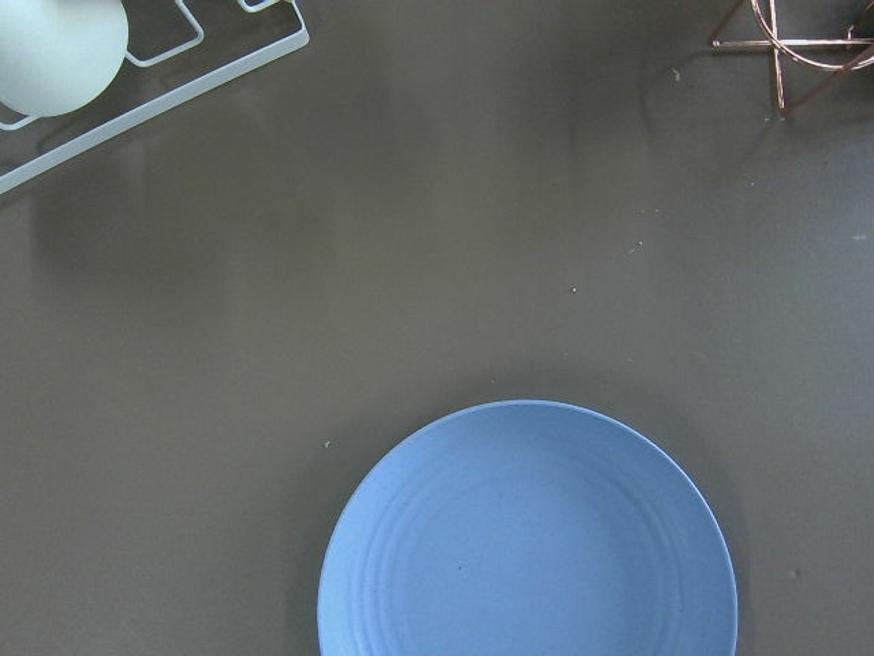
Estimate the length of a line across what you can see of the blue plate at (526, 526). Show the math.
Real size ≈ 21.0 cm
Opposite edges: (336, 528), (719, 528)
Size in the image = 719 − 336 = 383 px
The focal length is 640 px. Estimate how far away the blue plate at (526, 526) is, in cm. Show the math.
Depth = focal length × real size / size in the image = 640 × 21.0 / 383 = 35.1 cm
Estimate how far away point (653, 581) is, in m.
0.366
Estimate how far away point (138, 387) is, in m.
0.372
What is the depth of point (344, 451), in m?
0.373
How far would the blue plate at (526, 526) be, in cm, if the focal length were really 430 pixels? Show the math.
Depth = focal length × real size / size in the image = 430 × 21.0 / 383 = 23.6 cm
